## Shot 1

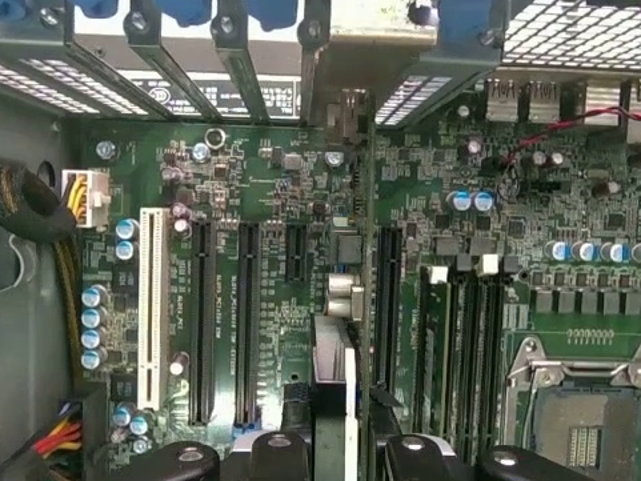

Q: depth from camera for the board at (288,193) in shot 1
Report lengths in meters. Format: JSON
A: {"estimate_m": 0.233}
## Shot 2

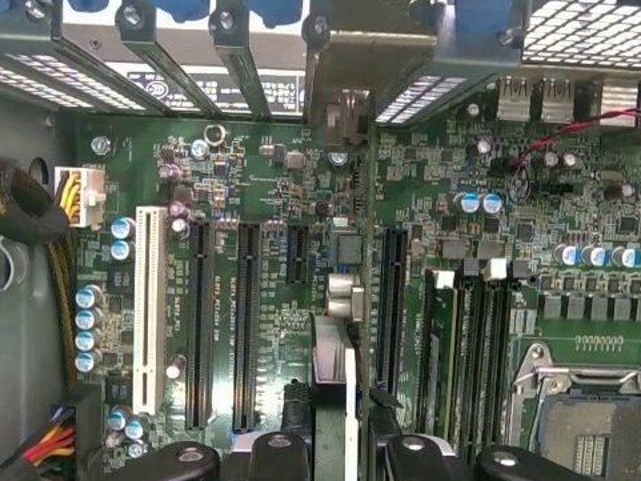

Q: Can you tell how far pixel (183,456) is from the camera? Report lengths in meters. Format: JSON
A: {"estimate_m": 0.097}
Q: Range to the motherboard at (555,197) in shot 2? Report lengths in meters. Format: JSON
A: {"estimate_m": 0.229}
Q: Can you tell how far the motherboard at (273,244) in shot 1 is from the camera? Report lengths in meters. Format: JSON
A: {"estimate_m": 0.233}
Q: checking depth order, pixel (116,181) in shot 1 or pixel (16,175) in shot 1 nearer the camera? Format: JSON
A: {"estimate": "pixel (16,175) in shot 1"}
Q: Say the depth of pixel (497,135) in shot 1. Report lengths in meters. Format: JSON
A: {"estimate_m": 0.233}
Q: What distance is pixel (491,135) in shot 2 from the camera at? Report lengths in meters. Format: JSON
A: {"estimate_m": 0.224}
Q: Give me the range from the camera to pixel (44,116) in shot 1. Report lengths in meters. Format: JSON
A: {"estimate_m": 0.206}
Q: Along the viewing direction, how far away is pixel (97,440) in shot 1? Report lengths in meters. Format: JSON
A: {"estimate_m": 0.221}
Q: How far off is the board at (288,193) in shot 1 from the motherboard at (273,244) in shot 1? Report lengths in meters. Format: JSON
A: {"estimate_m": 0.023}
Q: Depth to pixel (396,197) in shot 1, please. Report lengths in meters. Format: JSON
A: {"estimate_m": 0.235}
